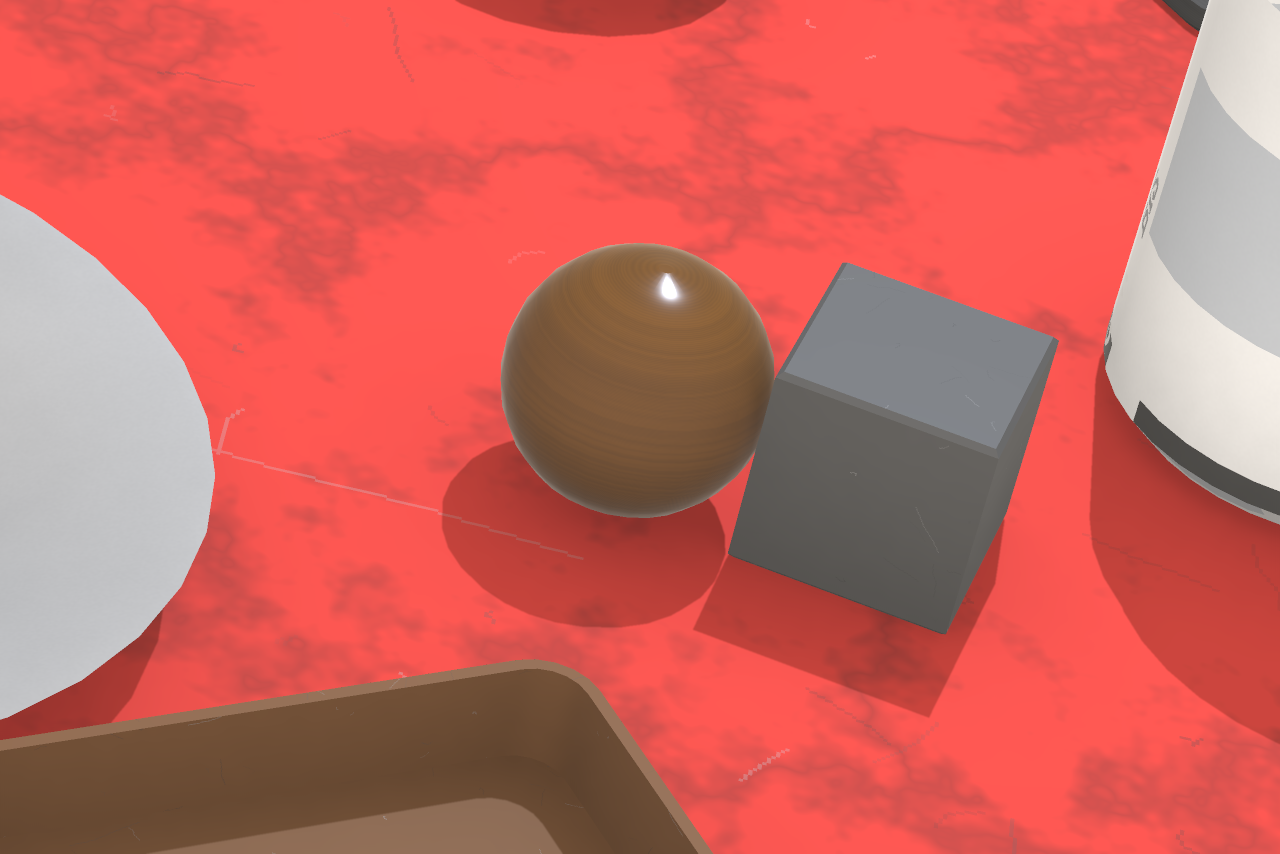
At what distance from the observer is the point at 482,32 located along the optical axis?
1.196 meters

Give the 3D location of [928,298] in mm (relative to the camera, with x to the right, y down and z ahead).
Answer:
(53, -24, 1073)

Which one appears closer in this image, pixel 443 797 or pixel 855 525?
pixel 443 797

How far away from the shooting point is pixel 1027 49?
1235 millimetres

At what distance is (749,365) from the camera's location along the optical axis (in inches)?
41.29

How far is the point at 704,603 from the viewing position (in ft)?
3.465

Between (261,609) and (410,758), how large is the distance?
5.0 centimetres

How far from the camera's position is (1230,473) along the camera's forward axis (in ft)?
3.626

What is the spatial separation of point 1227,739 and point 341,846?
176 millimetres

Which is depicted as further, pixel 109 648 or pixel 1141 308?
pixel 1141 308

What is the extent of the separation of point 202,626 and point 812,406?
0.117 m

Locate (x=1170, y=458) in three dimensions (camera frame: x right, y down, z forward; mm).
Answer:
(102, 6, 1115)

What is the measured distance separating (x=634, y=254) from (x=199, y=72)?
0.145 meters

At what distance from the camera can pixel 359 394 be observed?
1.086 m

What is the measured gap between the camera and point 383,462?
107.0cm

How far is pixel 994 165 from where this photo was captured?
3.922ft

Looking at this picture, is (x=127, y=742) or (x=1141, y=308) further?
(x=1141, y=308)
